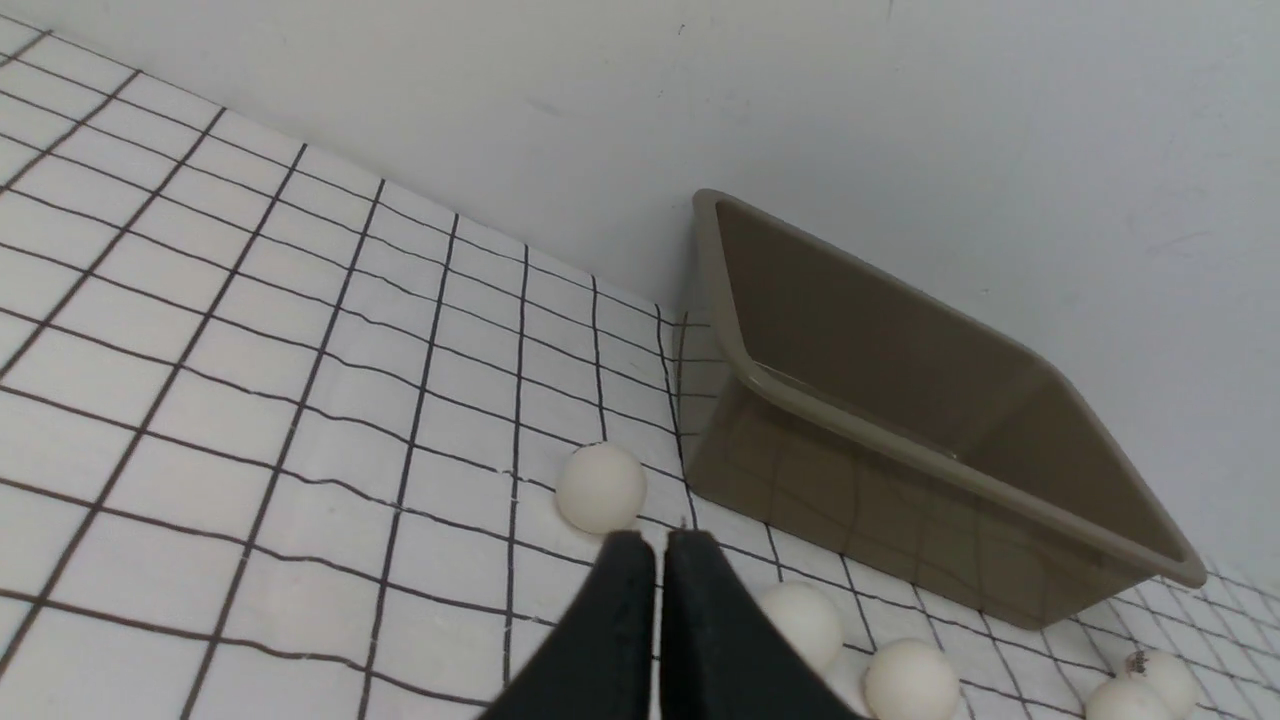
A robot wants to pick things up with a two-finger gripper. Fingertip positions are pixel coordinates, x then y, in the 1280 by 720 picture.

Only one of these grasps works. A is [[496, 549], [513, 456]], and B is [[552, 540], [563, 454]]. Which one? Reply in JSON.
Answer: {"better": "B", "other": "misses"}

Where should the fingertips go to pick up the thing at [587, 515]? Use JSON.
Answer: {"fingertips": [[550, 463], [609, 555]]}

